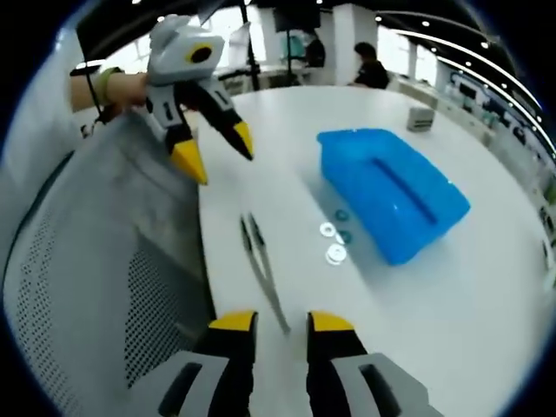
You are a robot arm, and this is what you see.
### Which is farther away in this picture, the surface at (411, 209) or the surface at (239, 327)? Use a full sentence.
Between the surface at (411, 209) and the surface at (239, 327), the greater distance from the camera belongs to the surface at (411, 209).

### Which one is farther, camera-wise: the surface at (299, 229) or the surface at (346, 92)? Use a full sentence.
Of the surface at (299, 229) and the surface at (346, 92), the one farther from the camera is the surface at (346, 92).

### how far apart the surface at (343, 100) and the surface at (411, 209)
Use a full sentence.
The actual distance between the surface at (343, 100) and the surface at (411, 209) is close to 50 centimeters.

### Looking at this photo, is the surface at (393, 144) or the surface at (343, 100) farther from where the picture was taken? Use a full sentence.
Ranking the surface at (393, 144) and the surface at (343, 100) by depth, the farther comes out as the surface at (343, 100).

